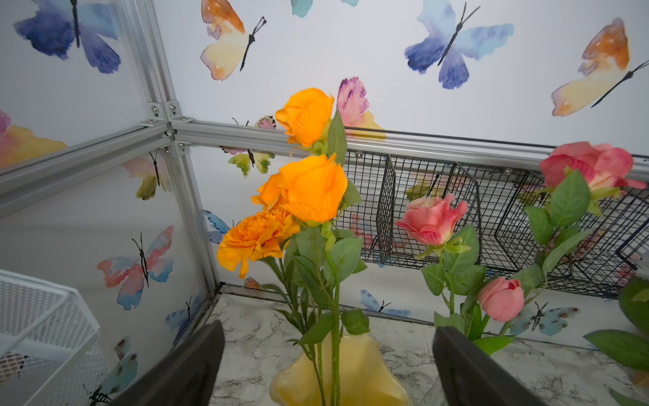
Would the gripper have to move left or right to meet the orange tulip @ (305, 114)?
left
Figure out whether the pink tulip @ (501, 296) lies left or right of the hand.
right
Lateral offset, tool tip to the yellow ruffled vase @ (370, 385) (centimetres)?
right 5.1 centimetres
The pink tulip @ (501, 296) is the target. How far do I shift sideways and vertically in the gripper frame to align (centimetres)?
right 18.4 centimetres; down 10.0 centimetres
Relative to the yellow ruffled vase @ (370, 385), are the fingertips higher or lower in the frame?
higher
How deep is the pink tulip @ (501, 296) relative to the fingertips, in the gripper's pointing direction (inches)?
4.4 inches
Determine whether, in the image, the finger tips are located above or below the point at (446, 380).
above
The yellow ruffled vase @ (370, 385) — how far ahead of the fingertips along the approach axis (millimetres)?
89 millimetres
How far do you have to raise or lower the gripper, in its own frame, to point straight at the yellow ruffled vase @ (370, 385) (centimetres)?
down 21.0 centimetres
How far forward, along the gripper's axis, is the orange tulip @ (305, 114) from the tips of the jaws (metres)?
0.206 metres
